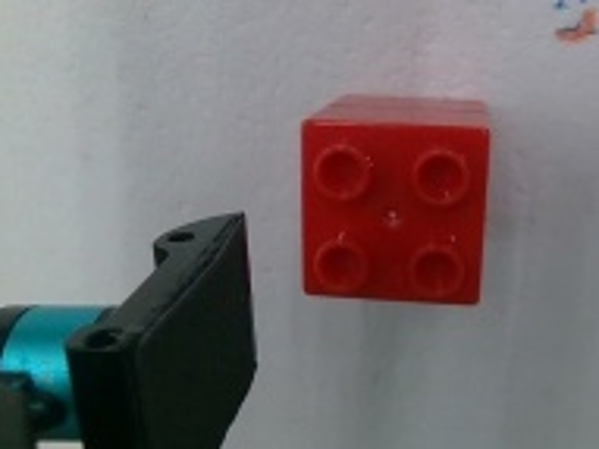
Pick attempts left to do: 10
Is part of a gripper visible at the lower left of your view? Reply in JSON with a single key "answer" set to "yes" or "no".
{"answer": "yes"}
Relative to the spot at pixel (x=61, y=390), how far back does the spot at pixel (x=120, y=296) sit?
~96 mm.
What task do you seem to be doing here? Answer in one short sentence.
I seem to be reaching to pick up a toy brick.
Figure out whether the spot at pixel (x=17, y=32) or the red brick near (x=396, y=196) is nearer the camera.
The red brick near (x=396, y=196).
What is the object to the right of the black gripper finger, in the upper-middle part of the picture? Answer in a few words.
A red toy building brick
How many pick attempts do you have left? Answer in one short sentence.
I have 10 pick attempts left.
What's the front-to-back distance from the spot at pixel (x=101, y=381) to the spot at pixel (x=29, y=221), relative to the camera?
~107 mm.
